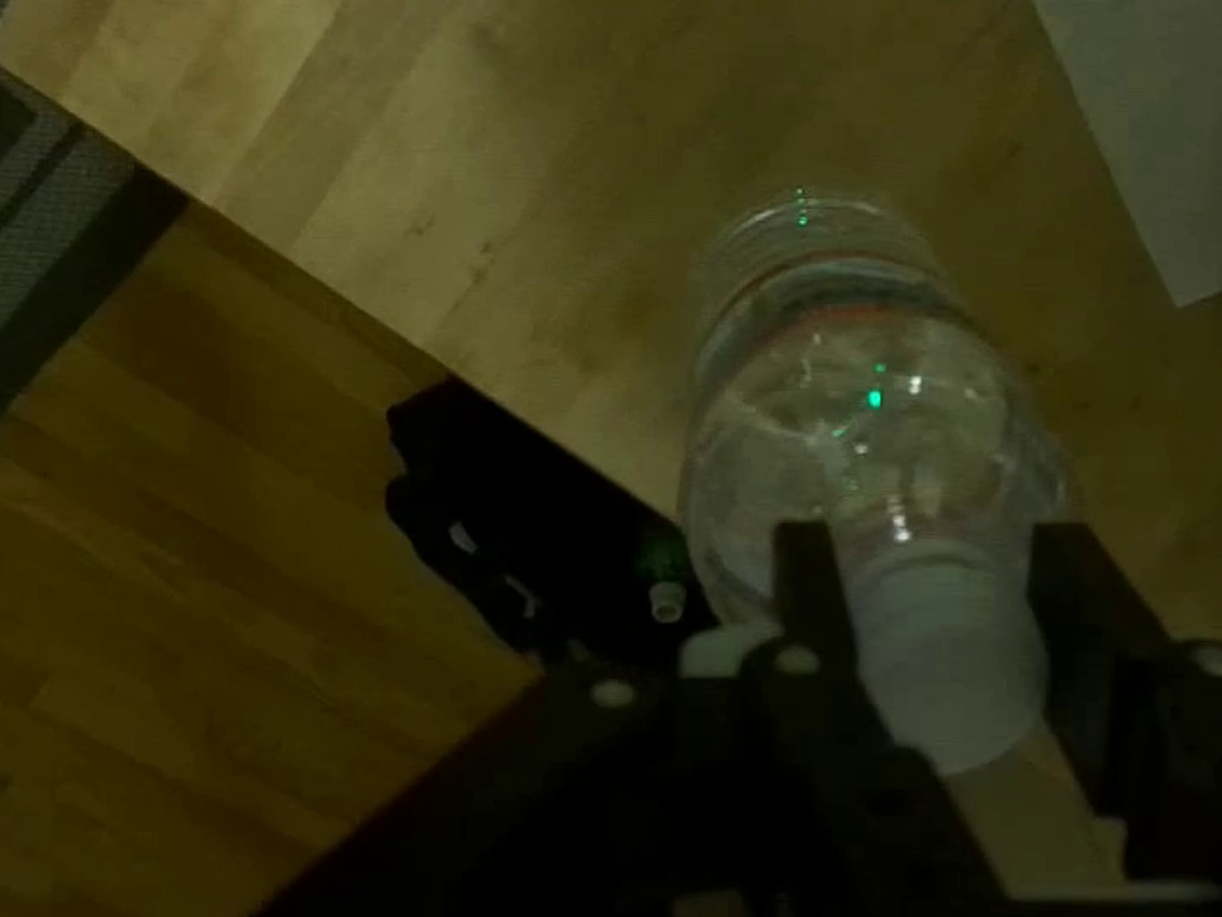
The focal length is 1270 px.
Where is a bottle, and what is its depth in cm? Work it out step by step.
Position in the image: (867, 430)
Edge pixels: (684, 467), (1065, 495)
Span in the image = √((1065 − 684)² + (495 − 467)²) = 382 px
Actual span ≈ 6.1 cm
Distance = focal length × actual span / span in the image = 1270 × 6.1 / 382 = 20.3 cm
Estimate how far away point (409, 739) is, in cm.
155.4
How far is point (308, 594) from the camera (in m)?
1.455
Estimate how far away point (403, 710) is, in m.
1.532
